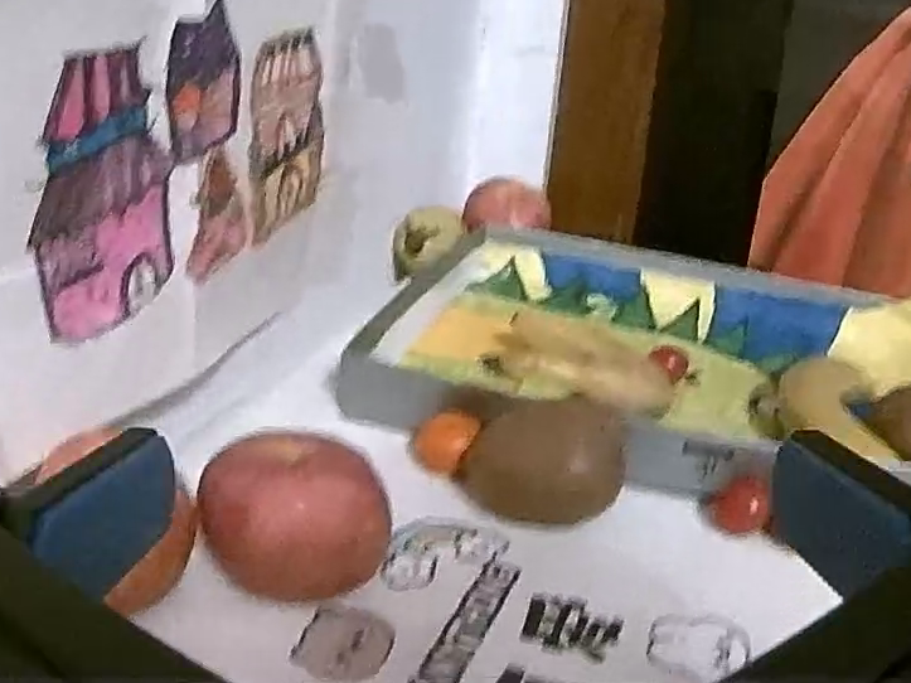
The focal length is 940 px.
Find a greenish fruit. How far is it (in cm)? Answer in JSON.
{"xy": [429, 240], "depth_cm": 63.1}
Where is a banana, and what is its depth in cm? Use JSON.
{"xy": [830, 405], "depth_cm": 44.7}
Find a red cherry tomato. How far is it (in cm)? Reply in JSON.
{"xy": [740, 504], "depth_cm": 38.6}
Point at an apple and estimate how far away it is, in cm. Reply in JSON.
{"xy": [507, 204], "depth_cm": 69.0}
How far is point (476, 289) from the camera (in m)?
0.634
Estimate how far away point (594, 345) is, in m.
0.497
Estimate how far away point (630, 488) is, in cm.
42.0
